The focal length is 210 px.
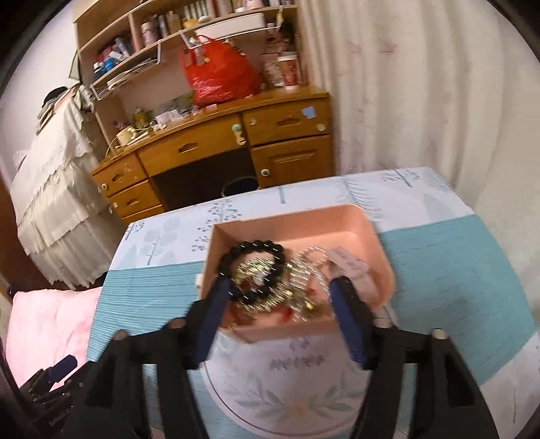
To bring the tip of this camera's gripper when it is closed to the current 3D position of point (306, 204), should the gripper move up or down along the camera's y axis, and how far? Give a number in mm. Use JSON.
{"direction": "up", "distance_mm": 74}

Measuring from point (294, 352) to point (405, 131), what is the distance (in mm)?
544

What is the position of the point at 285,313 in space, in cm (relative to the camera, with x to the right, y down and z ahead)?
(0.9, 8.0, 18.9)

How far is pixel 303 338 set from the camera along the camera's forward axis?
0.171 meters

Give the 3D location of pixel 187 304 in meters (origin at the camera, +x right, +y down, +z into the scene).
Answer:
(-0.103, 0.087, 0.214)

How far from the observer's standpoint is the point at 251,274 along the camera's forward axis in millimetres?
214

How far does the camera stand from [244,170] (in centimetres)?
100.8

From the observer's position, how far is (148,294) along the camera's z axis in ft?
0.755

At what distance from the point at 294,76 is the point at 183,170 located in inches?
30.57

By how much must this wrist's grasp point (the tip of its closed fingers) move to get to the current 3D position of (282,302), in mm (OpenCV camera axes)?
(5, 34, 64)

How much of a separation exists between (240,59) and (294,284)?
1001 mm

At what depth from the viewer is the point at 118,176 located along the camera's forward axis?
80.7cm

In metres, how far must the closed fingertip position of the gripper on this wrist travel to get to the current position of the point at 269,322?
0.077

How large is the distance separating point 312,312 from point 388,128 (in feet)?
1.693

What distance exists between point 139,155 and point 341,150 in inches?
35.42

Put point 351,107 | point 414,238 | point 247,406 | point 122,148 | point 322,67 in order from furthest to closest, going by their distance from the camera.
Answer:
point 122,148 → point 322,67 → point 351,107 → point 414,238 → point 247,406

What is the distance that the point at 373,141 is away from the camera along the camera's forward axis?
51.3cm

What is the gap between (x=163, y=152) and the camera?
2.562 feet

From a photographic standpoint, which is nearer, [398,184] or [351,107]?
[398,184]

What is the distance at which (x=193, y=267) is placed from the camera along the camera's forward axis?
0.822ft

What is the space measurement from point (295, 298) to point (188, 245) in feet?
0.573

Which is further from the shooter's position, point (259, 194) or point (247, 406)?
point (259, 194)

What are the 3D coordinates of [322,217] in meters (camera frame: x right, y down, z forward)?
(0.053, -0.015, 0.233)

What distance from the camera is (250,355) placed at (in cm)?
16.6

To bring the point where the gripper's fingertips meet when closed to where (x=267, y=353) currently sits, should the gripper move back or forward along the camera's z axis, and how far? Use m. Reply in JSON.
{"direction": "forward", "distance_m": 0.036}

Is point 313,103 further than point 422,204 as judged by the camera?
Yes

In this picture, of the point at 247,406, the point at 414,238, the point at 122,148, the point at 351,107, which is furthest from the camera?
the point at 122,148
